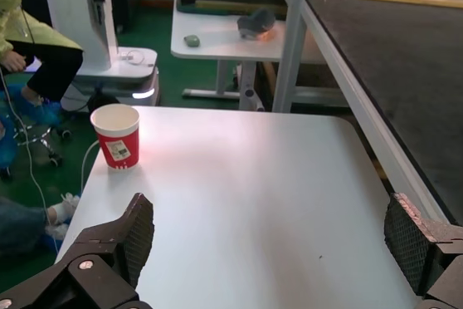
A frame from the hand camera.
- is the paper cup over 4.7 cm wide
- yes
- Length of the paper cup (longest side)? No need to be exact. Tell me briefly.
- I'd guess 12 cm.
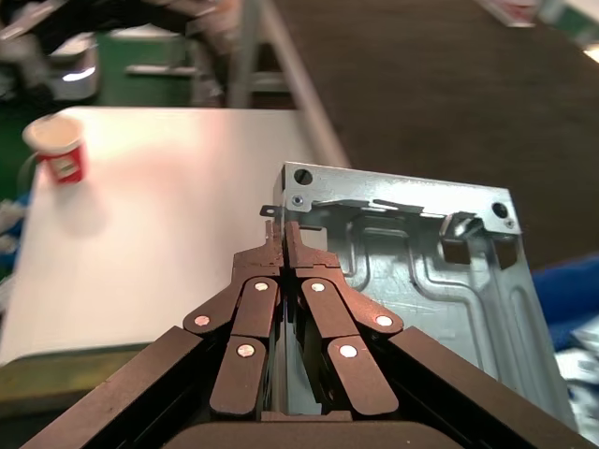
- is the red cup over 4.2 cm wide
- yes
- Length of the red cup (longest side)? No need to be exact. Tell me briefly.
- I'd guess 12 cm.
